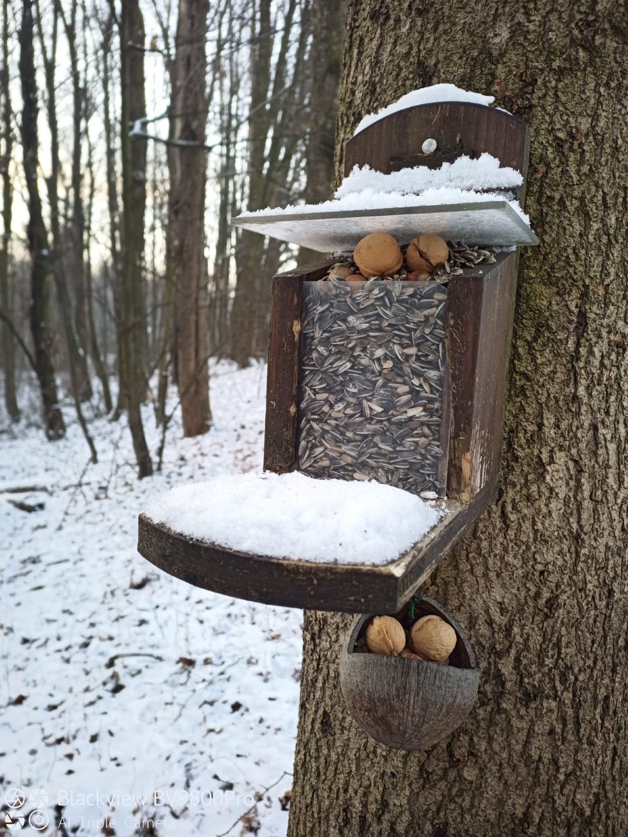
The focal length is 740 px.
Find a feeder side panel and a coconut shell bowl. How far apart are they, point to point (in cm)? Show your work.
Feeder side panel: pixel (492, 371), depth ≈ 62.8 cm
Coconut shell bowl: pixel (407, 685), depth ≈ 58.9 cm
Difference across the image ≈ 26.5 cm
Depth difference = 62.8 - 58.9 = 3.9 cm
Total distance = √(difference across the image² + depth difference²) = √(26.5² + 3.9²) = 26.8 cm
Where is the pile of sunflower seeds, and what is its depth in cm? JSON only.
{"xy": [374, 382], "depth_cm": 62.7}
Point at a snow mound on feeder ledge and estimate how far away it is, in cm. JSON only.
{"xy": [299, 517], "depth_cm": 52.1}
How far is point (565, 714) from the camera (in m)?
0.686
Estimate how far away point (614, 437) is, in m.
0.684
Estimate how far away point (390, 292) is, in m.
0.617
